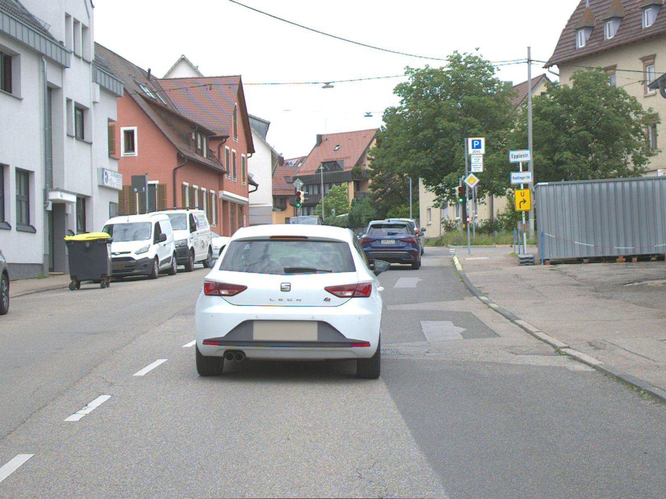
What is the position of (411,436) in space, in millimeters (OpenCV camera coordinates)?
(549, 1306, 10037)

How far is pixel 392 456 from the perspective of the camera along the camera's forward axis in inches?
365

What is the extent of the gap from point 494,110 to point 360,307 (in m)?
68.5

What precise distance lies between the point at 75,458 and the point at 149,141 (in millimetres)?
56074

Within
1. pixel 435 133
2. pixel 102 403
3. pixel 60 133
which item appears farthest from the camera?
pixel 435 133

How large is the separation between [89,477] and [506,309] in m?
15.6

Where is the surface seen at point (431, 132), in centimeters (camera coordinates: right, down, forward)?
(543, -637, 7840)

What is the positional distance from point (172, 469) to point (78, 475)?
1.84ft

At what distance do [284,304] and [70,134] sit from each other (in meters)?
34.0

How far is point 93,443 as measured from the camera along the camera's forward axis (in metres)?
9.55

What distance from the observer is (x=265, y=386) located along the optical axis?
12.7 m

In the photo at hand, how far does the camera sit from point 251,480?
8280 mm

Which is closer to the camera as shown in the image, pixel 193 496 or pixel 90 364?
pixel 193 496

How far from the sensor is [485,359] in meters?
15.5

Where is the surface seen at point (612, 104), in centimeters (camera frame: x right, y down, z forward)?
(1360, -699, 6957)

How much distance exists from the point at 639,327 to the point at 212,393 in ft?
25.6

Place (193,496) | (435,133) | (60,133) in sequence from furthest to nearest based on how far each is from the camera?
1. (435,133)
2. (60,133)
3. (193,496)

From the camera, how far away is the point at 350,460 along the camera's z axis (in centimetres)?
910

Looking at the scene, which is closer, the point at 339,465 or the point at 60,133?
the point at 339,465

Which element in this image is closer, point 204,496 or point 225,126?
point 204,496

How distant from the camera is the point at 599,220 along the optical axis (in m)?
38.2

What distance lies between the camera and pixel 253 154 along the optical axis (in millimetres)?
78724

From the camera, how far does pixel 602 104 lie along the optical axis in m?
68.3
